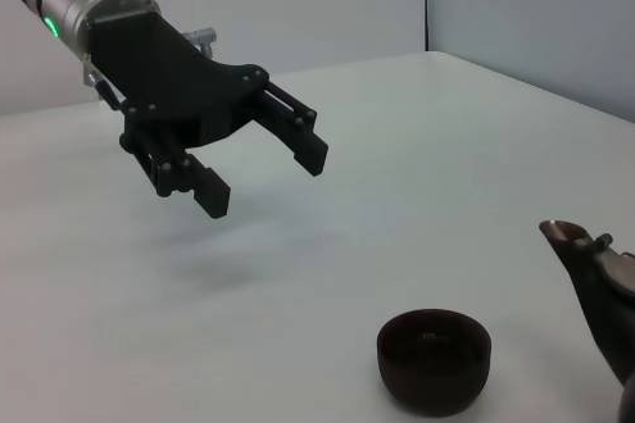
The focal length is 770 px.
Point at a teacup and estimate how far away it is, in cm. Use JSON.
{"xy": [434, 359], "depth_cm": 36.4}
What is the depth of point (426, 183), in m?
0.590
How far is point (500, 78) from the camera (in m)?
0.859
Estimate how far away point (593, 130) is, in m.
0.687
